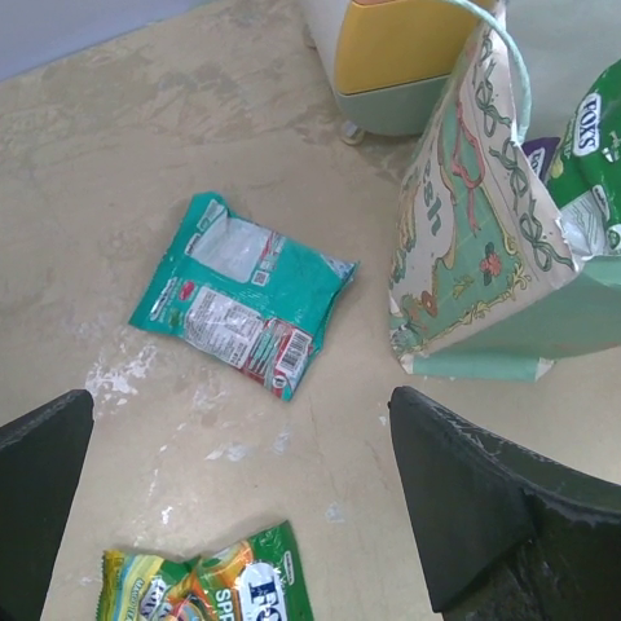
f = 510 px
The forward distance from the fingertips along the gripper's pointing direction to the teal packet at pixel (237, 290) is 21.1 centimetres.
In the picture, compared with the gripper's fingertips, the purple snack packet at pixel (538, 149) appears higher.
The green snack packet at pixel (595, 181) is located 25.9 centimetres from the end effector's fingertips.
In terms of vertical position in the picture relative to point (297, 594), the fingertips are further up.
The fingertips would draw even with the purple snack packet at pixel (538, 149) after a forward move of 25.0 centimetres.
